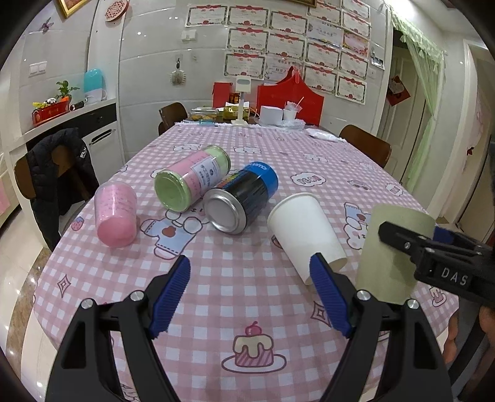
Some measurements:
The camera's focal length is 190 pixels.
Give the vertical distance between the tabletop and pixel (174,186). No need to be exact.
5 cm
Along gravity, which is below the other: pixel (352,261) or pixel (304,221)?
Pixel (352,261)
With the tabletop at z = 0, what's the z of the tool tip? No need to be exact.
8 cm
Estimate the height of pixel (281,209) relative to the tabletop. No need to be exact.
6 cm
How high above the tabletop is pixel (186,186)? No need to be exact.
5 cm
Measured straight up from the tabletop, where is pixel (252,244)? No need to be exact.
0 cm
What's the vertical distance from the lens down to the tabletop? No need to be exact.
18 cm
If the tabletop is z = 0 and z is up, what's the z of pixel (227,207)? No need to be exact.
5 cm
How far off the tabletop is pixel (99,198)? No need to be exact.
6 cm
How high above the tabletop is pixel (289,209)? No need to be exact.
6 cm
